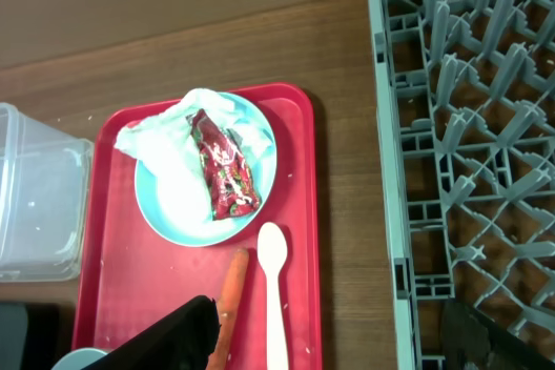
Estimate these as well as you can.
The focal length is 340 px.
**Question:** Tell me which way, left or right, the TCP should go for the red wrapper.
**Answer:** Left.

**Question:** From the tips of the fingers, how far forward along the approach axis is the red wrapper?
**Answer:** 29.2 cm.

